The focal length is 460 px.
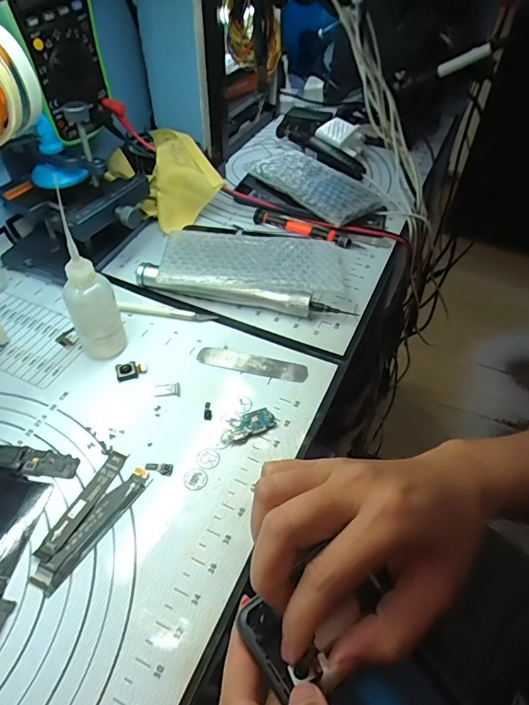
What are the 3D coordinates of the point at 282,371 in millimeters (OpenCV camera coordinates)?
(15, 17, 394)

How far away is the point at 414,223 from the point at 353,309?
0.578ft

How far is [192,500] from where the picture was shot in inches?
12.44

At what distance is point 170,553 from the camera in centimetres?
29.3

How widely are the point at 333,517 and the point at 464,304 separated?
1.530 metres

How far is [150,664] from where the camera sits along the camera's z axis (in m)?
0.254

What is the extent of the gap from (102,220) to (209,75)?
0.235 metres

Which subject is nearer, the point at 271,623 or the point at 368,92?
the point at 271,623

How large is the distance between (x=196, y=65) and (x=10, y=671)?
571mm

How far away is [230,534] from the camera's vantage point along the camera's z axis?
30.1 cm

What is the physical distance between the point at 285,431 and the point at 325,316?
0.418ft

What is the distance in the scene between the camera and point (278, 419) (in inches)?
14.16

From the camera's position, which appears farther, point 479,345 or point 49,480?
point 479,345

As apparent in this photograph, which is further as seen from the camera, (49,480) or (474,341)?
(474,341)

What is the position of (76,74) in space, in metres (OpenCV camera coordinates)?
(-0.179, -0.265, 0.437)

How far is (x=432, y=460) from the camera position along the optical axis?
26.9cm

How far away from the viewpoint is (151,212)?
0.510m

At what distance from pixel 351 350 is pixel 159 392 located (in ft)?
0.561

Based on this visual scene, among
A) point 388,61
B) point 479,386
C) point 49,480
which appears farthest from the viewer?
point 479,386

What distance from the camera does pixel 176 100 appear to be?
56.1 cm

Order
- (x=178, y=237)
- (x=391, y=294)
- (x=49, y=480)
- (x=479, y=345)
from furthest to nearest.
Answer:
(x=479, y=345) → (x=391, y=294) → (x=178, y=237) → (x=49, y=480)

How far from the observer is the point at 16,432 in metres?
0.347

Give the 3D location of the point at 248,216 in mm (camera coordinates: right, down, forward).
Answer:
(-19, -160, 540)
